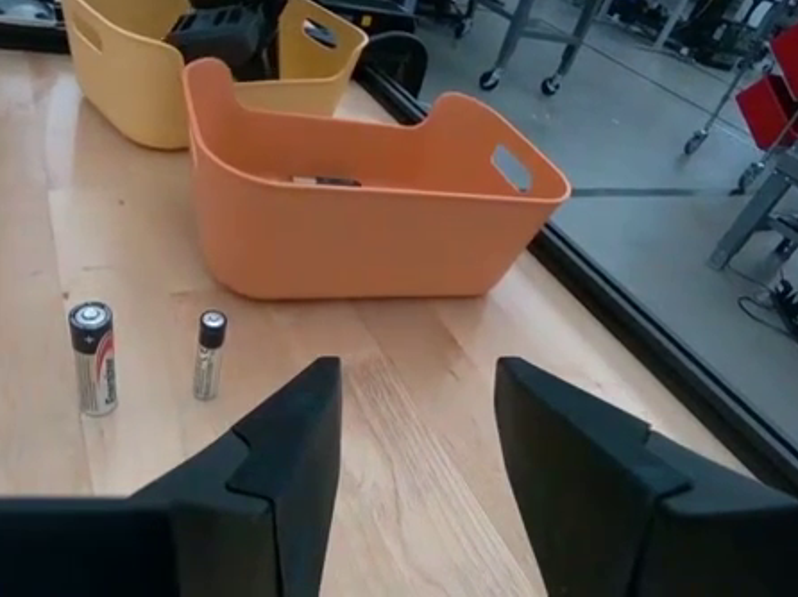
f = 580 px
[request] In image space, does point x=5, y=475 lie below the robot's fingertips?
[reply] yes
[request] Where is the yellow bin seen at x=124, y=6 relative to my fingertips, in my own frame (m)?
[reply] left 0.191 m, then up 0.095 m, then forward 0.379 m
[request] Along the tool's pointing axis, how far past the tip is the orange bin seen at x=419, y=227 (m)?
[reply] approximately 0.180 m
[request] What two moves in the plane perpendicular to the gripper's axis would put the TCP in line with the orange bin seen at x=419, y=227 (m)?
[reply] right 0.015 m, then down 0.021 m
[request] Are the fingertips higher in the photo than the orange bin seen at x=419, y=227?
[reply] no
